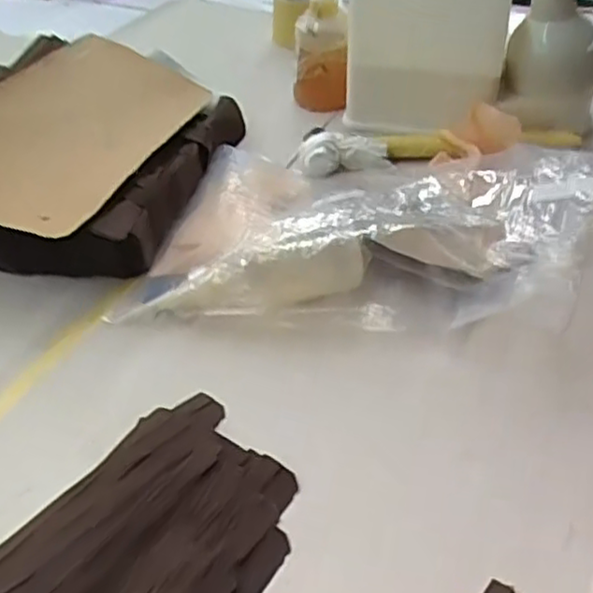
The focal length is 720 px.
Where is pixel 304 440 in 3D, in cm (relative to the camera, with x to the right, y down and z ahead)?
(0.5, 8.6, 43.7)

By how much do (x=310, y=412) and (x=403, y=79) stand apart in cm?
39.8

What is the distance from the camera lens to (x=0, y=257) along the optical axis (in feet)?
1.873

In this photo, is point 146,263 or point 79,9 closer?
point 146,263

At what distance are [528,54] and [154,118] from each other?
14.99 inches

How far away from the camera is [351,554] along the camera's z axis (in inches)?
15.06

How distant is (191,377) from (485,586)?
22.6 centimetres

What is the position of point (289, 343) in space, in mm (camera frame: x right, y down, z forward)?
(-5, 32, 496)

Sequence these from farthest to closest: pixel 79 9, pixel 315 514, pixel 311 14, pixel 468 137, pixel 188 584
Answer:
pixel 79 9
pixel 311 14
pixel 468 137
pixel 315 514
pixel 188 584

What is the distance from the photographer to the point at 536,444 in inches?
16.62

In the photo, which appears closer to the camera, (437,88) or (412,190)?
(412,190)

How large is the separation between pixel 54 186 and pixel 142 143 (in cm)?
10.9

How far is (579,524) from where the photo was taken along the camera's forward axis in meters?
0.380

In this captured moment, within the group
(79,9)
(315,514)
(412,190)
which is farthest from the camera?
(79,9)

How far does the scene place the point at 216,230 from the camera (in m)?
0.552

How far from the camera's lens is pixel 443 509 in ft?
1.299

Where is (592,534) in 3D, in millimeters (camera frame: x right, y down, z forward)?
(153, 123, 376)

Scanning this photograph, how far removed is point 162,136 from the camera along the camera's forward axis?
2.121 feet

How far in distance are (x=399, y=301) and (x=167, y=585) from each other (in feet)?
0.824

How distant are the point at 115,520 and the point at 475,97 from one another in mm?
553

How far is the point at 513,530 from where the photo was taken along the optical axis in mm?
383

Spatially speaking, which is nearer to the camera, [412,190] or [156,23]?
[412,190]

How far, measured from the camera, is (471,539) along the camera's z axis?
38.1 centimetres
